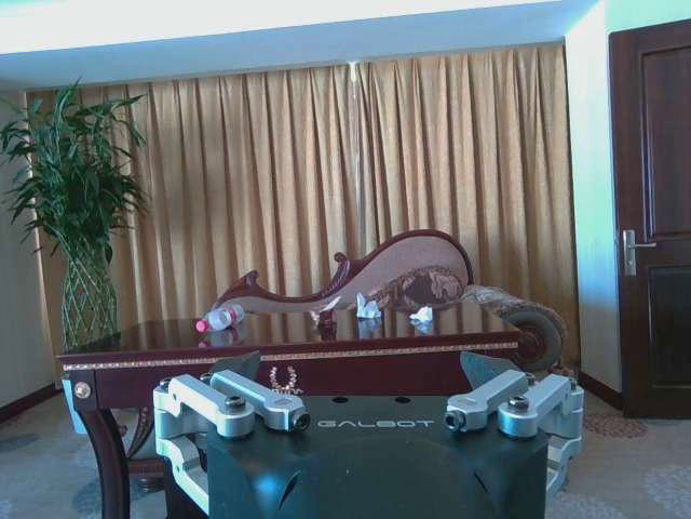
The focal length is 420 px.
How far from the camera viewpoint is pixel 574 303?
10.301ft

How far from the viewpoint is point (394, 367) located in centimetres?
104.7

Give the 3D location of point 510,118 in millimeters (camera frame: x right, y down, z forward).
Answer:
(1256, -1070, 3128)

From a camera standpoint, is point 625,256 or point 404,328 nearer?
point 404,328

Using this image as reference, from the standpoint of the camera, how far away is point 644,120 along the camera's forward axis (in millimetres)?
2139

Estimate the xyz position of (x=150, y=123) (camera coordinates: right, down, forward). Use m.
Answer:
(-1.461, -1.061, 3.218)

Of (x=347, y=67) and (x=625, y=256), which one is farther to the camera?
(x=347, y=67)

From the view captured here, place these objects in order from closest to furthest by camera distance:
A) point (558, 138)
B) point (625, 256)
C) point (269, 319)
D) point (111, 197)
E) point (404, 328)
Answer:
point (404, 328)
point (269, 319)
point (625, 256)
point (111, 197)
point (558, 138)

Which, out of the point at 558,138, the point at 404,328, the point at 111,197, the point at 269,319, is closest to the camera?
the point at 404,328

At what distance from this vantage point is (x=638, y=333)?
2.213m

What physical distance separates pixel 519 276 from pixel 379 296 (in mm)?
1350

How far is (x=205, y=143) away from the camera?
3.213 m

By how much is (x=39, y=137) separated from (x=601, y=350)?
355.9 cm

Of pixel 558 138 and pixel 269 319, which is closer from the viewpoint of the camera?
pixel 269 319

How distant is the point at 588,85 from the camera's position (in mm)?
2459

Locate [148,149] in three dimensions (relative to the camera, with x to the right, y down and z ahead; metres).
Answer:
(-1.480, -0.863, 3.226)

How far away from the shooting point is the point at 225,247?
10.690ft

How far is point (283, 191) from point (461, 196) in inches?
52.78

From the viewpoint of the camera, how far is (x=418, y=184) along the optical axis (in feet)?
10.440

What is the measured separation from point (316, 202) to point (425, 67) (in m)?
1.298

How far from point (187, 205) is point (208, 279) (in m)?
0.590

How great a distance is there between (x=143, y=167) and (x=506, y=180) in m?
2.776

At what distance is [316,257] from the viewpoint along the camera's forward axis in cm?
322.0
